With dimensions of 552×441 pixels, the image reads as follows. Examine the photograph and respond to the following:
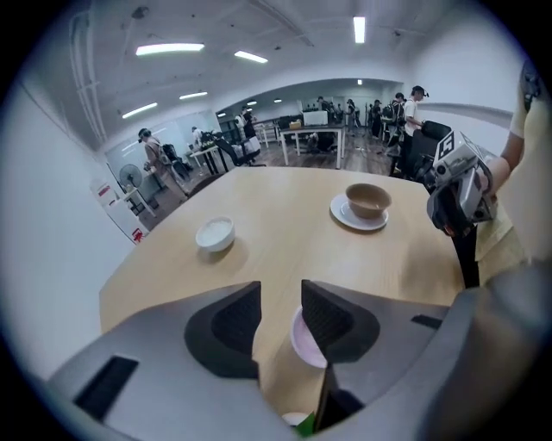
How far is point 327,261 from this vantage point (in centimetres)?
24.6

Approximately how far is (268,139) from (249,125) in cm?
91.5

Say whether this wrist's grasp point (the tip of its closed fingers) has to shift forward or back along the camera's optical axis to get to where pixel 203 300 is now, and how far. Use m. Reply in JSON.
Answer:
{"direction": "back", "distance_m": 0.049}

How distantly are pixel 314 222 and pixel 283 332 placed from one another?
9.92 inches

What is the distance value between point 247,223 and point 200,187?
3.017 feet

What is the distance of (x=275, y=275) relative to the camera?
0.803ft

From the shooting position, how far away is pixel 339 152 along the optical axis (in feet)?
6.992

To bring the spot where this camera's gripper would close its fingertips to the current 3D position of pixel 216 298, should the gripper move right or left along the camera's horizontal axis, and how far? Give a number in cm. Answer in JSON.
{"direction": "left", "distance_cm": 4.5}

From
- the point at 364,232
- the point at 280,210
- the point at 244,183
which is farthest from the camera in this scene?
the point at 244,183

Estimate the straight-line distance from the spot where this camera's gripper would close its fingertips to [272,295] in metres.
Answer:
0.135

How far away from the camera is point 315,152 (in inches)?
131.22

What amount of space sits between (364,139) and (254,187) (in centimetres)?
542.7

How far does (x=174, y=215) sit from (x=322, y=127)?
8.507 ft

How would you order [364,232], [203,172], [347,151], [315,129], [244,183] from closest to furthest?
[364,232] → [244,183] → [315,129] → [347,151] → [203,172]

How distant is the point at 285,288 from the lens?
0.221 meters

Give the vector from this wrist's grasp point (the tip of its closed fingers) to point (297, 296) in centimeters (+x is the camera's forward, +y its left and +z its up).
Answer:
(9.7, -2.3, -8.1)

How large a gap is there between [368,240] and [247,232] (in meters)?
0.301

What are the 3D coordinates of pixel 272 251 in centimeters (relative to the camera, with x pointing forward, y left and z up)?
(28.7, 1.6, -7.2)

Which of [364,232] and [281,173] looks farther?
[281,173]

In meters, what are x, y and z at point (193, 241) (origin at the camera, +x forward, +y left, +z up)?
(0.355, 0.262, -0.067)

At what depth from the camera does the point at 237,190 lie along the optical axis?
552 millimetres

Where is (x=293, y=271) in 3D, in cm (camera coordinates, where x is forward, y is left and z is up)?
(24.3, -2.8, -10.1)

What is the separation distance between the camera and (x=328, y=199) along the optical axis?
39.1 centimetres

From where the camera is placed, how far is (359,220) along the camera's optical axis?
297 millimetres

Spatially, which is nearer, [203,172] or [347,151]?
[347,151]

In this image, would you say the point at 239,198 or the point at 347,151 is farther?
the point at 347,151

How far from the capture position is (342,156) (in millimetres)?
2735
